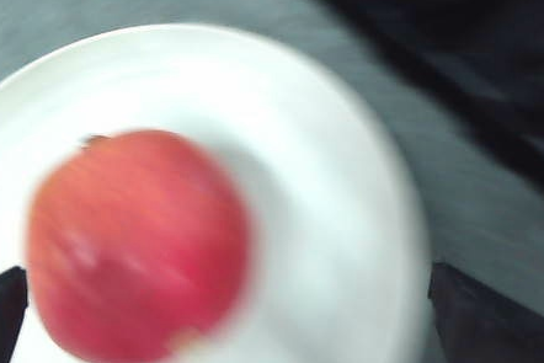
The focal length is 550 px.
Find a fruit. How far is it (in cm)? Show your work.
Pixel: (138, 228)
Opposite edges: (27, 247), (248, 247)
Apparent span = 248 - 27 = 221 px
True span ≈ 6.7 cm
Distance = focal length · true span / apparent span = 550 · 6.7 / 221 = 16.7 cm
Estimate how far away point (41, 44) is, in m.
0.28
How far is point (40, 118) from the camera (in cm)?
25.5
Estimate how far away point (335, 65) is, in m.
0.25
